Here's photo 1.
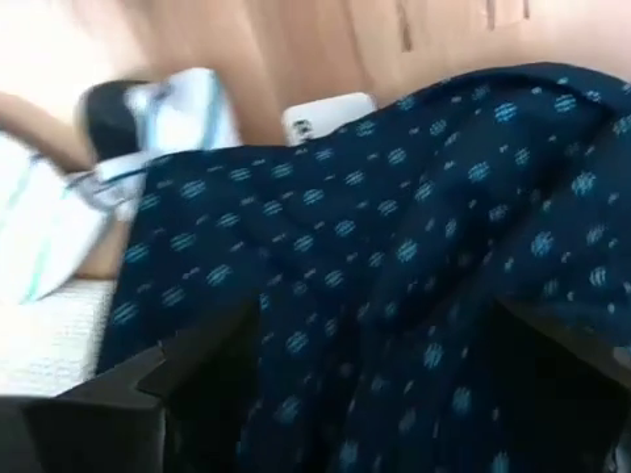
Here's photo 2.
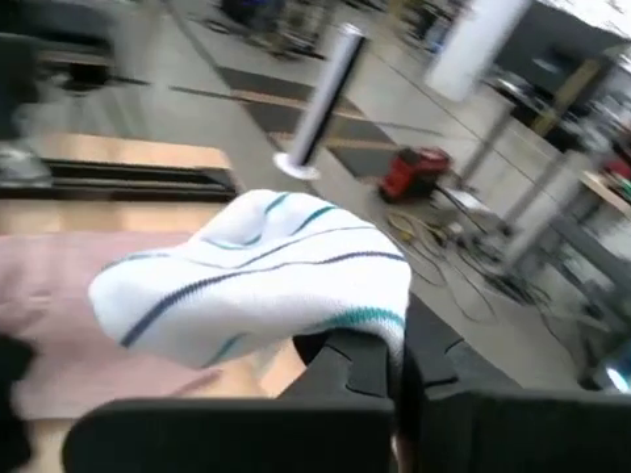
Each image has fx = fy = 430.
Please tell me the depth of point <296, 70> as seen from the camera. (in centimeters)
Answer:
Estimated at 458.0 cm.
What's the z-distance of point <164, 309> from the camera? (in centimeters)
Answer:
It's about 10.0 cm away.
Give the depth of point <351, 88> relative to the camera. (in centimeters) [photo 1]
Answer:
Its depth is about 14.6 cm.
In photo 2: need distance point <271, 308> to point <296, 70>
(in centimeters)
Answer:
They're about 483.5 cm apart.
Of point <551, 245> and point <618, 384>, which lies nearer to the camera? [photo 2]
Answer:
Point <618, 384>, it seems.
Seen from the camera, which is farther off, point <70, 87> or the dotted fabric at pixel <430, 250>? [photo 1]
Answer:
Point <70, 87> lies farther out.
